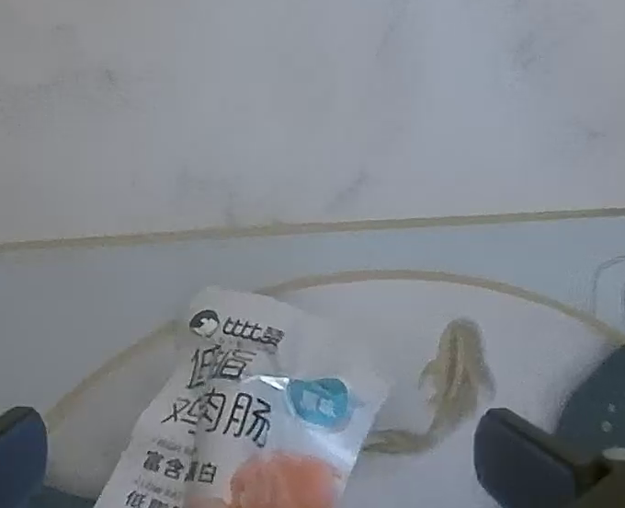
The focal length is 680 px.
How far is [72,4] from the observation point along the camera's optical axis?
12.61 inches

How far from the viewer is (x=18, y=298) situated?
0.22 metres

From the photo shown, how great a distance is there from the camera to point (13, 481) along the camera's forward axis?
0.356 ft

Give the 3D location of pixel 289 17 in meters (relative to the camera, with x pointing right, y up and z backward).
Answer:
(-0.010, 0.111, -0.309)

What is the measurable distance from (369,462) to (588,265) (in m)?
0.10

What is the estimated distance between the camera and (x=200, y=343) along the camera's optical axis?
205 mm

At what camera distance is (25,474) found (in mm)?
113

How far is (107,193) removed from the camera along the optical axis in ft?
0.80

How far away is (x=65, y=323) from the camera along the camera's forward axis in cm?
21.0

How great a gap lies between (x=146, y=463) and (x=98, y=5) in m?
0.24

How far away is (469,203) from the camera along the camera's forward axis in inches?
9.49

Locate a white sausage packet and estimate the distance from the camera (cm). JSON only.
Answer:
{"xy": [238, 437], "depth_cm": 18.5}

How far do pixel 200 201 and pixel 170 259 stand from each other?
27mm

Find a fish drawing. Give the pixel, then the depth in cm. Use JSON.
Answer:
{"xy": [449, 373], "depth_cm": 20.1}

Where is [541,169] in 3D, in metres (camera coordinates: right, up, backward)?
(0.088, 0.032, -0.252)

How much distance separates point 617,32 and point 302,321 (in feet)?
0.75

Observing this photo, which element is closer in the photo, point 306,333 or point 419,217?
point 306,333

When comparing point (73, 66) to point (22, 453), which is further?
point (73, 66)

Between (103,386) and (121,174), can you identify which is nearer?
(103,386)
